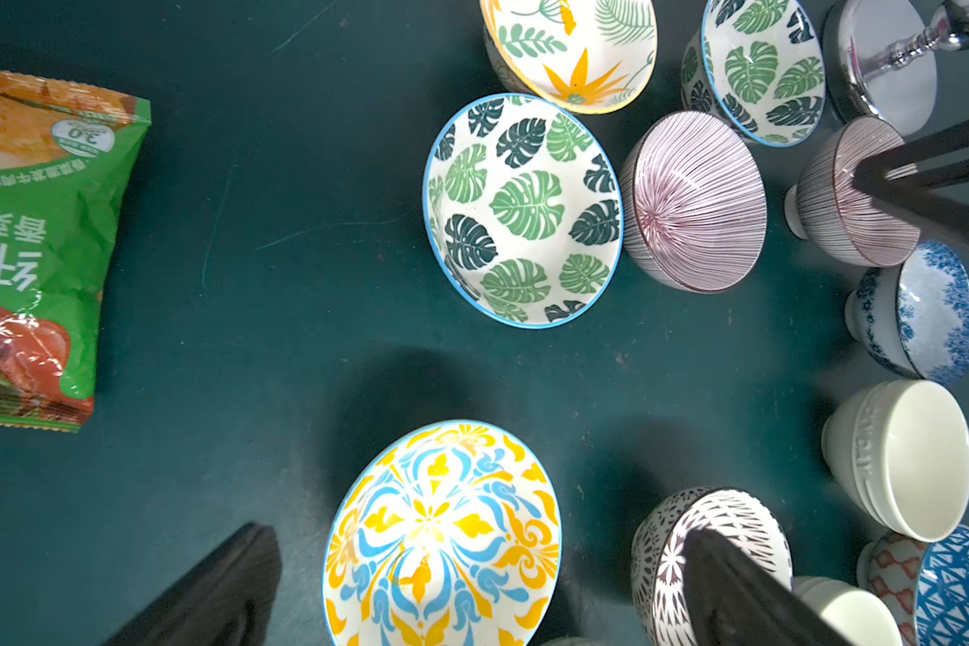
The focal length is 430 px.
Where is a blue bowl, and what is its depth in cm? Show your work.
Position in the image: (911, 307)
Edges: (890, 267), (950, 384)
Span in pixels = √((950 − 890)² + (384 − 267)²) = 131 px
Real span ≈ 11.1 cm
Depth = focal length × real span ÷ span in pixels = 430 × 11.1 ÷ 131 = 36.4 cm
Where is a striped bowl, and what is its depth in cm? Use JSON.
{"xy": [691, 177], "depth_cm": 30.6}
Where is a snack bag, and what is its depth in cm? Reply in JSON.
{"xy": [7, 154], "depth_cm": 17.0}
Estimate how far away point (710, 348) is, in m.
0.339
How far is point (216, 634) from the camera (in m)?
0.077
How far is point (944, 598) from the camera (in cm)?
36.1
